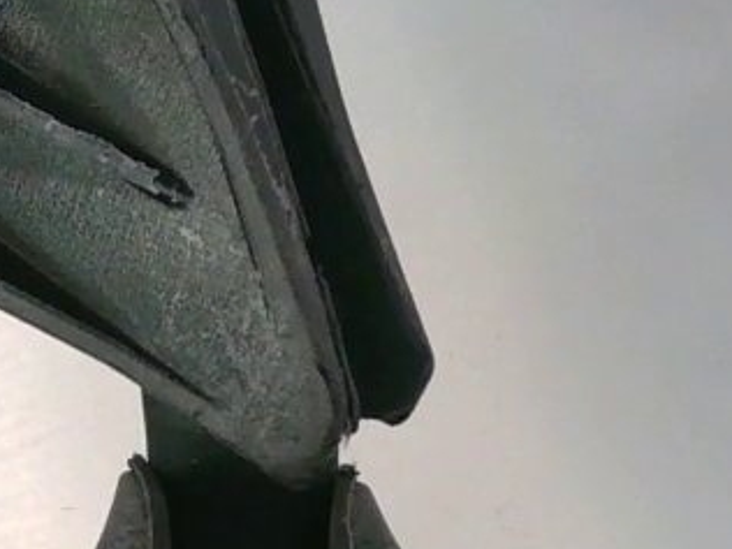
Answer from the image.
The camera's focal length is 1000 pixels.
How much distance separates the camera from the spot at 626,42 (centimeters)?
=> about 34.1 centimeters
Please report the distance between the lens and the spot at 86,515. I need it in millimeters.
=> about 310 millimeters
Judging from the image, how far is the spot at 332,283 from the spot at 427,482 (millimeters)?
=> about 192 millimeters
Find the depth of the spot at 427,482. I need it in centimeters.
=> about 30.7 centimeters
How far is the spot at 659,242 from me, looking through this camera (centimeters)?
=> about 32.3 centimeters
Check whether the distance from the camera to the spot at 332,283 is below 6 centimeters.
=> no
